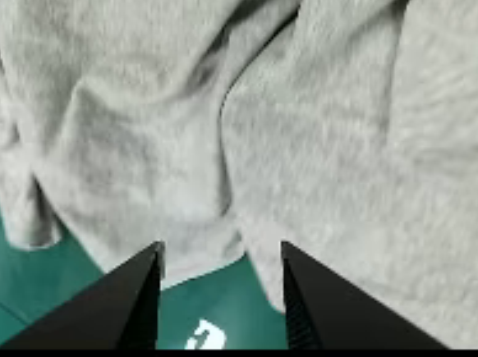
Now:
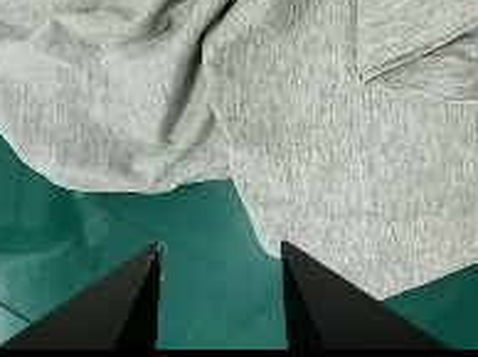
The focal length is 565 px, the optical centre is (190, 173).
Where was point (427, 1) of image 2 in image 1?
[476, 97]
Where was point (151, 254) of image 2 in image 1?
on the gripper
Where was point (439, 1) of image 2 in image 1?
out of view
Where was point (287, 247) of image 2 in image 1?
on the gripper
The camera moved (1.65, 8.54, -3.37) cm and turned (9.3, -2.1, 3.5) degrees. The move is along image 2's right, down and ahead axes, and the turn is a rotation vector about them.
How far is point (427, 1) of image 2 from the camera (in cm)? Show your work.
In image 1: (476, 97)
Lens distortion: small
With the camera's turn undone = (476, 97) rotated by (-9.3, 2.1, -3.5) degrees = (497, 170)
Parallax in y = 170 - 1 = 169 px
Pixels from centre = 170 - 173 = -3 px
Depth = (focal length × move down - pixels from centre × move ahead) / parallax = (565 × 8.54 - (-3) × (-3.37)) / 169 = (4825.1 - 10.11) / 169 = 4814.99 / 169 = 28.5 cm
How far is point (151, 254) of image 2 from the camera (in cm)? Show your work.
In image 1: it moves with the camera, so can't triangulate
Depth ≈ 15.6 cm
